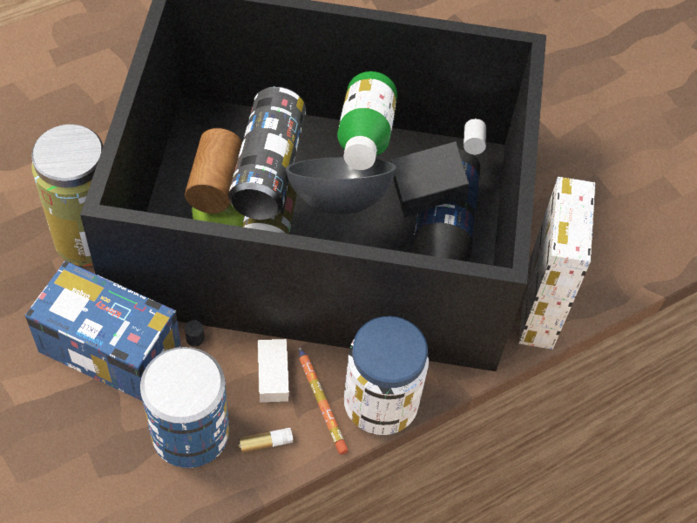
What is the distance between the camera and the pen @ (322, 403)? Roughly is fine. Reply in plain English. The distance between the lens and the pen @ (322, 403) is 1119 millimetres.
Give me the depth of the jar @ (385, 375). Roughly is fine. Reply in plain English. Looking through the camera, the jar @ (385, 375) is about 1021 millimetres away.
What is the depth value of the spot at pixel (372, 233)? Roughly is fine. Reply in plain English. Along the camera's viewing axis, the spot at pixel (372, 233) is 1235 millimetres out.
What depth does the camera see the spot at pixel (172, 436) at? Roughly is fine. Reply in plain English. Looking through the camera, the spot at pixel (172, 436) is about 1022 millimetres away.
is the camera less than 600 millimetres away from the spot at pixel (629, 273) No
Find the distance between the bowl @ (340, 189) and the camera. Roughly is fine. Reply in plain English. Seen from the camera, the bowl @ (340, 189) lies at a depth of 1052 millimetres.
